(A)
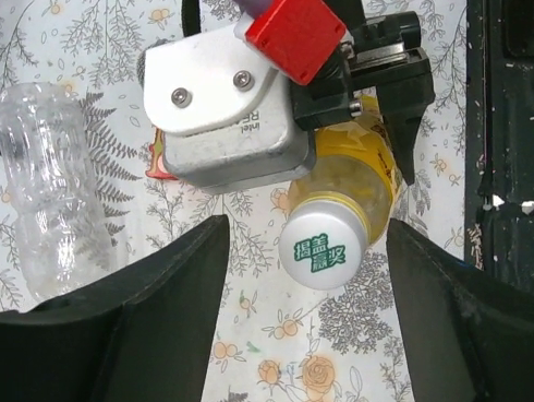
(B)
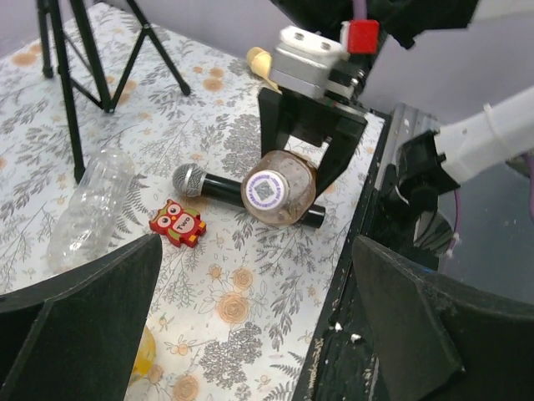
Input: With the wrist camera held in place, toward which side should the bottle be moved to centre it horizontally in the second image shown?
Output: right
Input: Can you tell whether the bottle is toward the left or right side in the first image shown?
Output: left
